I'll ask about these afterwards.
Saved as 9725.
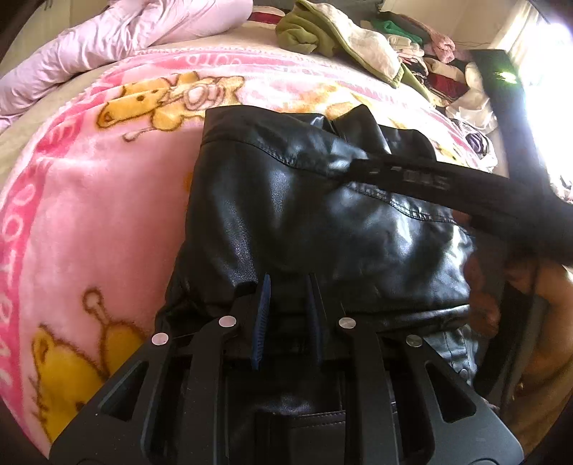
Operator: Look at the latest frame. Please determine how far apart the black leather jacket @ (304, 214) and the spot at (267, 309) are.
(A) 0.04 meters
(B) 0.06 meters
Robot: B
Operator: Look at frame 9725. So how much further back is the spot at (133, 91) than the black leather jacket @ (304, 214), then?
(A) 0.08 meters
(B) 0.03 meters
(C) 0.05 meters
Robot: A
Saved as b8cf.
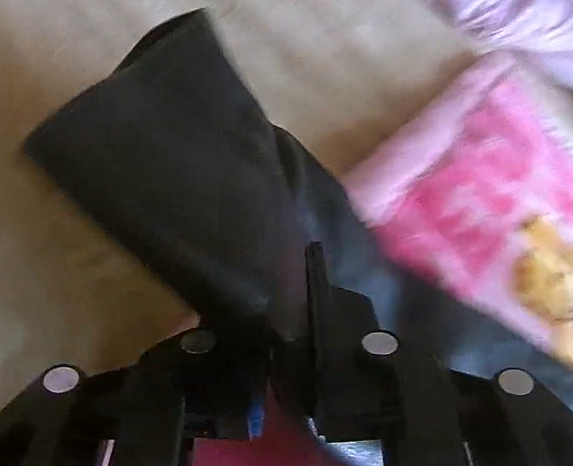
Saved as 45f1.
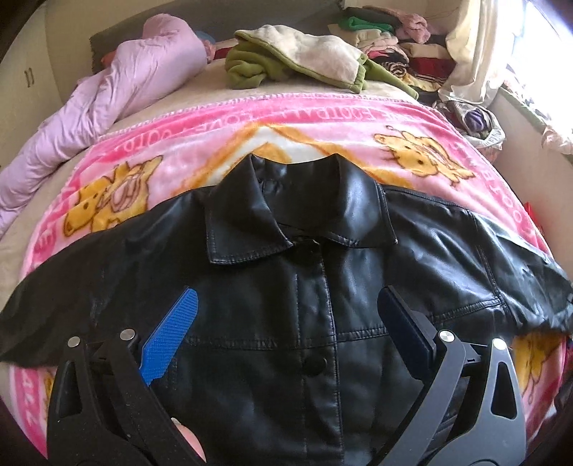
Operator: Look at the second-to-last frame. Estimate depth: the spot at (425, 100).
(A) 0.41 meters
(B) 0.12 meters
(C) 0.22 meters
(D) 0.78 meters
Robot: A
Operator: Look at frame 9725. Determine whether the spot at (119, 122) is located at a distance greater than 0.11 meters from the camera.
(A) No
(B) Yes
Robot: B
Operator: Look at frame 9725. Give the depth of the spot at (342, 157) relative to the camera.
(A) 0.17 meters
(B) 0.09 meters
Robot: A
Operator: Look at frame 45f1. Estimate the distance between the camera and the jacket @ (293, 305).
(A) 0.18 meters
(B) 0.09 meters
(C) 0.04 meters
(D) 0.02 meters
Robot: A
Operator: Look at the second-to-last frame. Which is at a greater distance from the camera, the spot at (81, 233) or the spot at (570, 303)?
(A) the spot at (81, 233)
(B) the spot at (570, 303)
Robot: B
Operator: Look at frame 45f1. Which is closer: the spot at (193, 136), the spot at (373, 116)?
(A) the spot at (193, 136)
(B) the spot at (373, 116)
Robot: A
